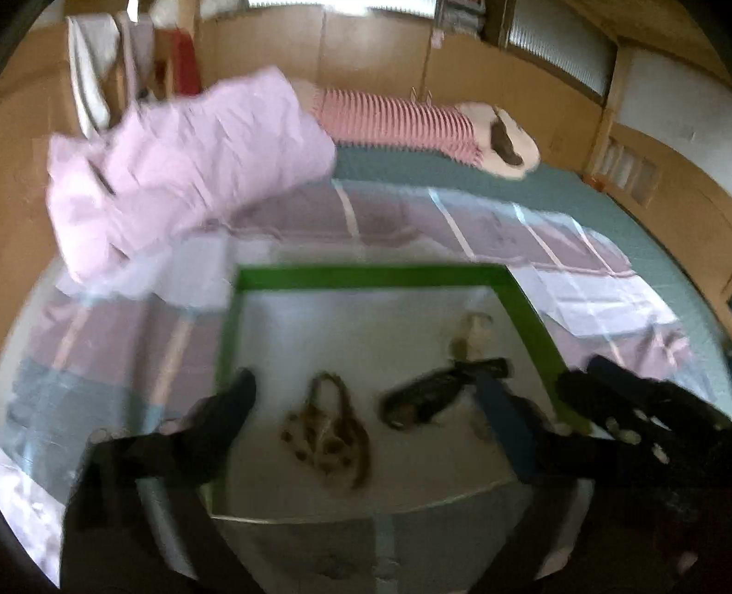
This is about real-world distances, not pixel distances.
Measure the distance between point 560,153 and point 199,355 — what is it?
5.319ft

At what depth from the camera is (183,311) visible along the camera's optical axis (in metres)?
0.277

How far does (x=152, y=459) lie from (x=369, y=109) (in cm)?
88.8

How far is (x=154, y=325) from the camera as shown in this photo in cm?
25.2

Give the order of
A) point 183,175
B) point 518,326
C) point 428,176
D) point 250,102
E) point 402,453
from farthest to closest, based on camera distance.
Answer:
point 428,176, point 250,102, point 183,175, point 518,326, point 402,453

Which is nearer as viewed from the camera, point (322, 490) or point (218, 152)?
point (322, 490)

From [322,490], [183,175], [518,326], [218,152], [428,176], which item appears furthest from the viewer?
[428,176]

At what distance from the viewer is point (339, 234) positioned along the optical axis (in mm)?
416

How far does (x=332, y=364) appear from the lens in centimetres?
26.0

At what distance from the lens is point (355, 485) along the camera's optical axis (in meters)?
0.185

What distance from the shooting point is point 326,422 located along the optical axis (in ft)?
0.718

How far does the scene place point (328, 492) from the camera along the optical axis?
0.178 metres

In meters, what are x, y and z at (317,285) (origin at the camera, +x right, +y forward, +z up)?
(-0.045, 0.266, 0.011)

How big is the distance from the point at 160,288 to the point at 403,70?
1029 millimetres

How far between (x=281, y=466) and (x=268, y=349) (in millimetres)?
113

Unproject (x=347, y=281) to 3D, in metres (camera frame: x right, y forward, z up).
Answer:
(-0.018, 0.268, 0.015)

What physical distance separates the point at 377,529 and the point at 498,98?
1339mm

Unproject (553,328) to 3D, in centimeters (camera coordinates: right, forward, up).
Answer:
(22.9, 29.2, -4.0)

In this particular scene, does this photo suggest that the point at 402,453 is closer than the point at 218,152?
Yes

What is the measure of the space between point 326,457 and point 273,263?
0.809ft

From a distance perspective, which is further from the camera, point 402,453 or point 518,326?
point 518,326

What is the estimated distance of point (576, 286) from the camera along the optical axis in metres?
0.403

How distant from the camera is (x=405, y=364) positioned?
270 mm
